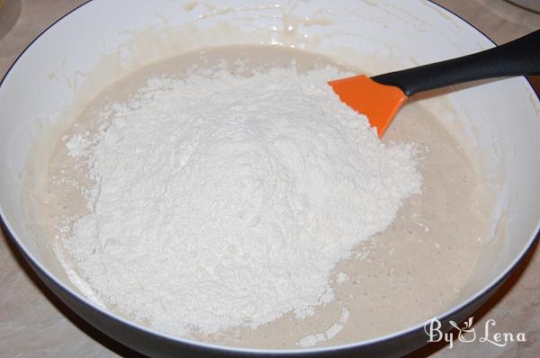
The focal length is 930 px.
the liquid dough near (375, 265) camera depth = 51.5 centimeters.
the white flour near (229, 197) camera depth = 49.8 centimeters.
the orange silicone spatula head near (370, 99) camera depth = 57.9 centimeters.
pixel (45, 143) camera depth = 57.0 centimeters.
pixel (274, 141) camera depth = 52.3 centimeters.
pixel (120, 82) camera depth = 61.6 centimeters.
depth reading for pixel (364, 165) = 53.9 centimeters.
